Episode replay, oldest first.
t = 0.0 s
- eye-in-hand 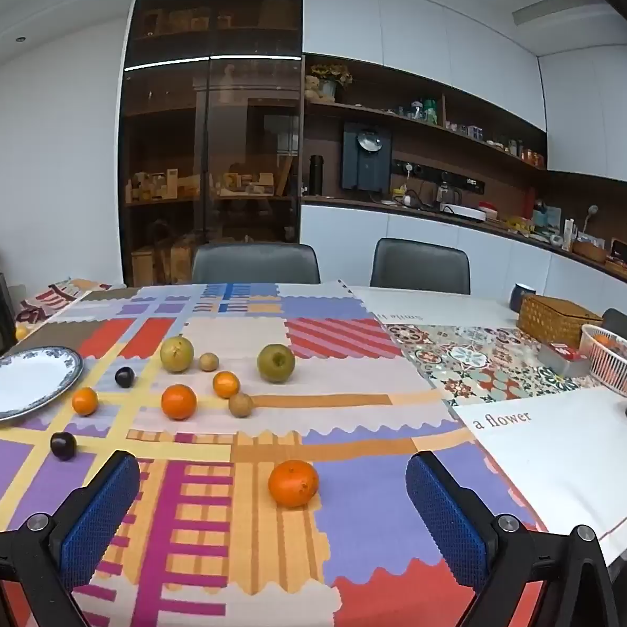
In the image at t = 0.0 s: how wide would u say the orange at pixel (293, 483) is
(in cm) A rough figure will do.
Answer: I'd put it at 4 centimetres.
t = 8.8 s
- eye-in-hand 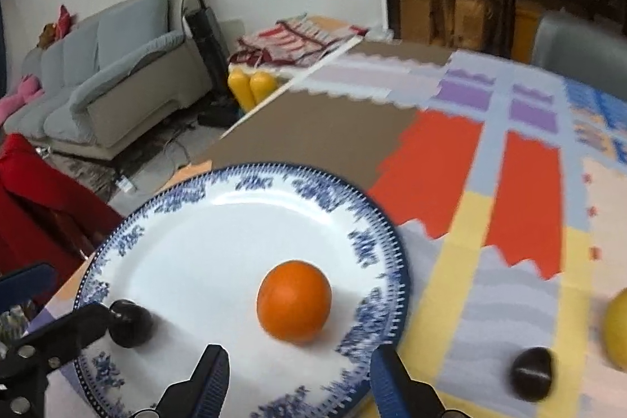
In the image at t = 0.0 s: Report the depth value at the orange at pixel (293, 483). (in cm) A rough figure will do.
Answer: I'd estimate 24 centimetres.
